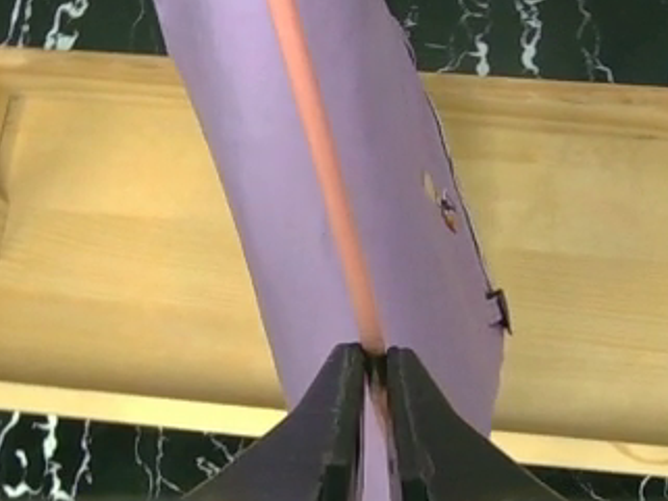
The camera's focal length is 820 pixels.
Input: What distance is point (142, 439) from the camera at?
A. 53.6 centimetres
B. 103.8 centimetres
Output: A.
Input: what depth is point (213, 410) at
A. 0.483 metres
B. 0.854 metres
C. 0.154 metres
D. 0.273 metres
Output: A.
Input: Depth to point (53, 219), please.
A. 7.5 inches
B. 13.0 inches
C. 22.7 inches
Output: C.
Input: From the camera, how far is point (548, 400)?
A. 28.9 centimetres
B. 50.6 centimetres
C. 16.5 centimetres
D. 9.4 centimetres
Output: B.
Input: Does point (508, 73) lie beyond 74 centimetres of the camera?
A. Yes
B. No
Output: B.
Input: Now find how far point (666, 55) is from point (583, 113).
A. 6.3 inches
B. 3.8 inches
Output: B.
